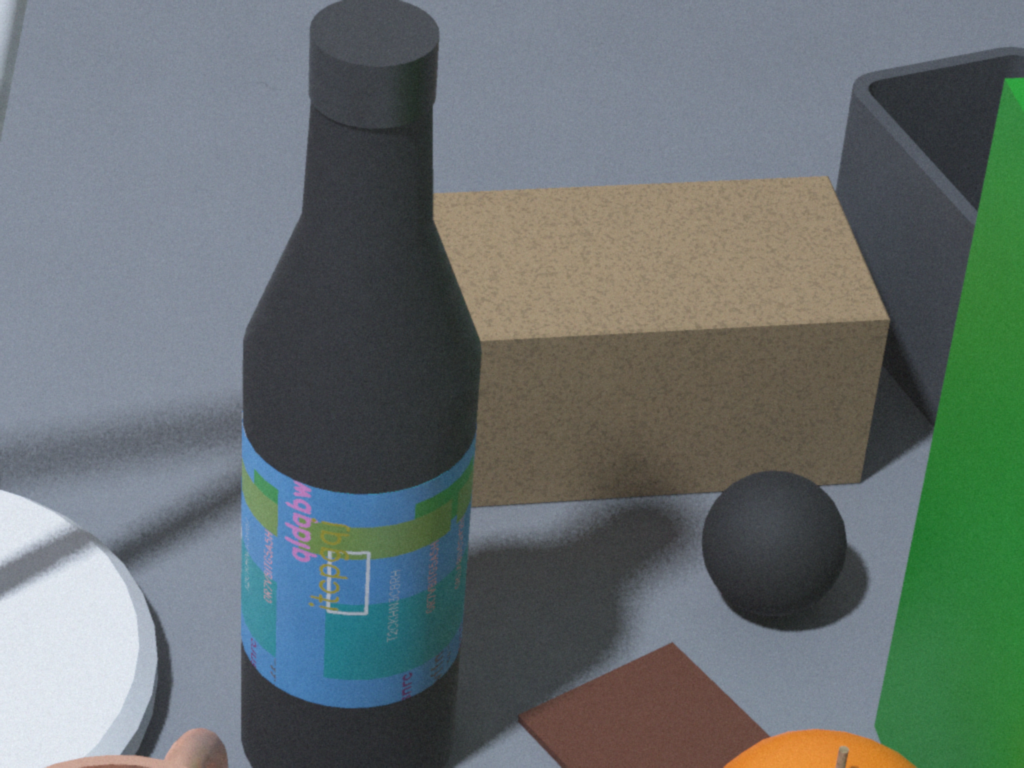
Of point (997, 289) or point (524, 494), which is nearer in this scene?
point (997, 289)

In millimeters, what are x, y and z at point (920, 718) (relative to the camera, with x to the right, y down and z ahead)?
(111, 91, 783)

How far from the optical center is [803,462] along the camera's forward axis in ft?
2.946

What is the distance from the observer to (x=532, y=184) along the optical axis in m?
1.024

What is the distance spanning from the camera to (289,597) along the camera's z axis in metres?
0.743

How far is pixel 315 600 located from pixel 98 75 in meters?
0.377

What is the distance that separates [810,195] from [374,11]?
0.897 feet

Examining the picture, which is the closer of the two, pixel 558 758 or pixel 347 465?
pixel 347 465

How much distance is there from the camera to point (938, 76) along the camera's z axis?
0.953m

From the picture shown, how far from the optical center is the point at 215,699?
817 mm

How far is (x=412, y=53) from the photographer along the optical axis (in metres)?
0.659

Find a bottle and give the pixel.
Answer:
(359, 426)

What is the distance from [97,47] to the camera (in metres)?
1.075

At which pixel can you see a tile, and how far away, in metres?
(644,718), 0.818 metres

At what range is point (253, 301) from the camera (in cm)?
96.1

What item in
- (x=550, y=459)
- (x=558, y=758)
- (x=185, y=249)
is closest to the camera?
(x=558, y=758)

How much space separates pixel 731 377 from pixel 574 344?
52 millimetres

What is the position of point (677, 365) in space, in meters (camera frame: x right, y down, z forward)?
(0.050, -0.006, 0.864)

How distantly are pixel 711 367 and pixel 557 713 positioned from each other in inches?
4.71
